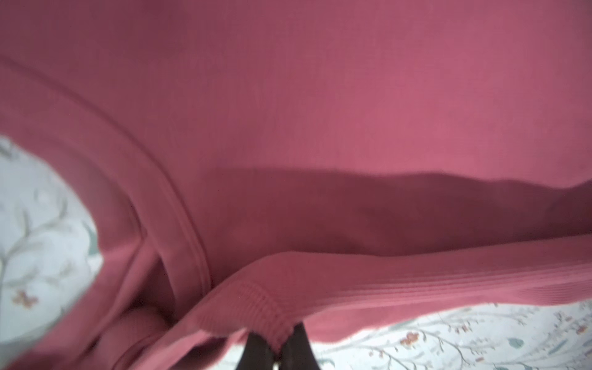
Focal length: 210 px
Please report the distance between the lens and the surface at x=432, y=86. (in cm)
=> 8.9 centimeters
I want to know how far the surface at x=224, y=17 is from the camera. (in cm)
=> 7.8 centimeters
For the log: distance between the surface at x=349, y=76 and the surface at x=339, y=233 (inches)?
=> 2.8 inches
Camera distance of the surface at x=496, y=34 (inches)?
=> 3.3 inches
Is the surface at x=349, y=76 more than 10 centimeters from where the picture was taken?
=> no
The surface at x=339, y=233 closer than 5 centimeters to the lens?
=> no
